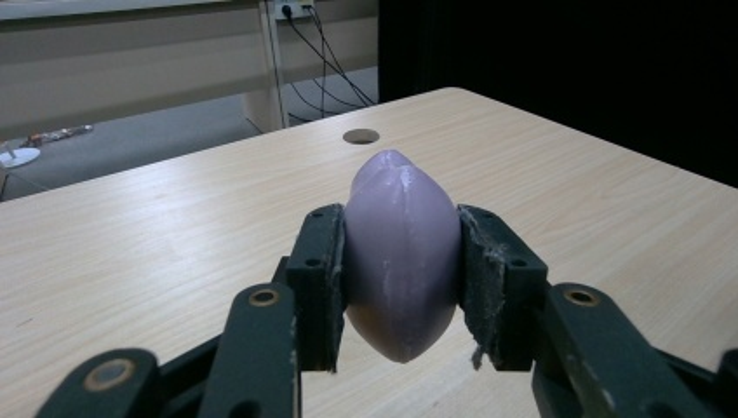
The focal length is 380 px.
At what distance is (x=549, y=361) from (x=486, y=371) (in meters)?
0.18

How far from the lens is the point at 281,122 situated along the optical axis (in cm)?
205.9

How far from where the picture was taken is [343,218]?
3.87 inches

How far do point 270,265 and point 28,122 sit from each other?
179.7 cm

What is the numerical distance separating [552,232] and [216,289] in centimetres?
29.0

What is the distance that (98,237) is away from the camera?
0.34m

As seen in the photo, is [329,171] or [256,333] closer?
[256,333]

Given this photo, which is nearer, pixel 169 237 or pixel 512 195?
pixel 169 237

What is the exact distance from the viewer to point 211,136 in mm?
2477

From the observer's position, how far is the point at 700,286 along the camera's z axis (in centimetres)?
28.4

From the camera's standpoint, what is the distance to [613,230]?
0.34m

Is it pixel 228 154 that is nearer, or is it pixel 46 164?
pixel 228 154

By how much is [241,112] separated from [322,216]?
2972mm

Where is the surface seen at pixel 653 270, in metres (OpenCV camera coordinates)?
(0.227, 0.049, 0.299)

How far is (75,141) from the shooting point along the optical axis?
95.49 inches

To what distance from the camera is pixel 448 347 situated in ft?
0.80

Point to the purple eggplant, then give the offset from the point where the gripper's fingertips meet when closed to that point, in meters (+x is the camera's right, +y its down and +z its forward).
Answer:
[401,253], offset (-0.003, 0.002, -0.031)

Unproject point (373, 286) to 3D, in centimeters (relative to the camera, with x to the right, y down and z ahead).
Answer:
(0.1, 1.7, 8.5)
